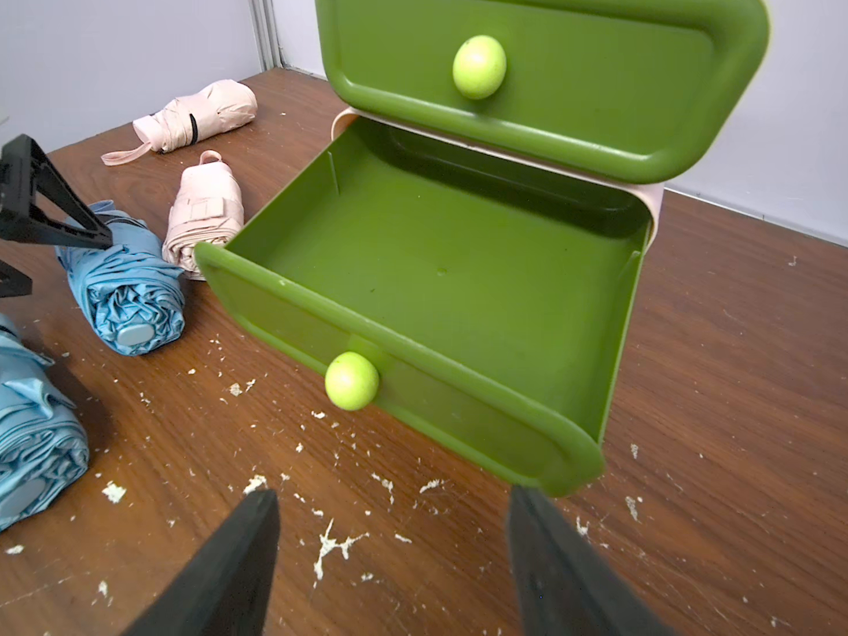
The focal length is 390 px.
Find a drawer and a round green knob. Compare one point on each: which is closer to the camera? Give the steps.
Drawer: at (634, 48), depth: about 14.4 cm
Round green knob: at (480, 58), depth: about 16.6 cm
Depths: 14.4 < 16.6
Closer to the camera: drawer
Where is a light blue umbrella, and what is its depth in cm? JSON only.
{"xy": [2, 434], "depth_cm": 21.1}
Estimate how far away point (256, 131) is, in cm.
59.9
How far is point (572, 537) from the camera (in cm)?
7.5
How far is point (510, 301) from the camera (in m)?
0.227
